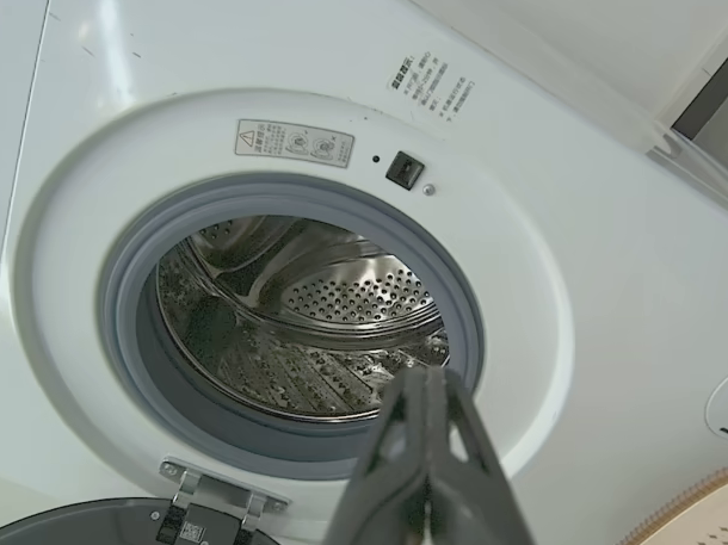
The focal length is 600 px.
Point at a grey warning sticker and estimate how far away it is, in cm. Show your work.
Position in the image: (265, 136)
Opposite edges: (236, 135), (352, 150)
Size in pixels = sqrt((352 - 236)^2 + (150 - 135)^2) = 117 px
Actual size: about 8.3 cm
Distance = focal length * actual size / size in pixels = 600 * 8.3 / 117 = 42.6 cm
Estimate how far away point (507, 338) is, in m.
0.53
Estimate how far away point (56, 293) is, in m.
0.51
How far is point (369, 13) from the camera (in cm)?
35.8
